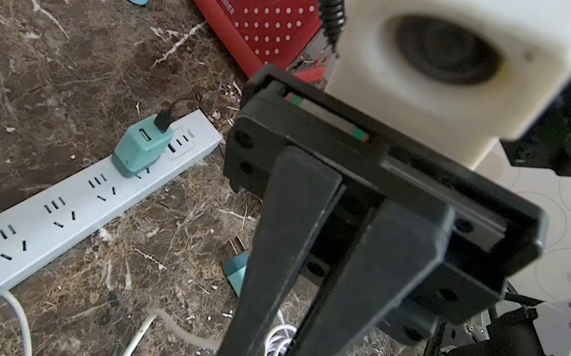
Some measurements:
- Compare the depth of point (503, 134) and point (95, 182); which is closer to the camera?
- Point (503, 134).
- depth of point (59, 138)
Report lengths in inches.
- 14.0 inches.
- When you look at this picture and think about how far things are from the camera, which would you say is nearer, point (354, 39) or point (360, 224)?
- Point (354, 39).
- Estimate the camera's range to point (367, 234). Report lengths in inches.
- 4.6 inches.
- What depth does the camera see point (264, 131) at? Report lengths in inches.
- 5.0 inches.
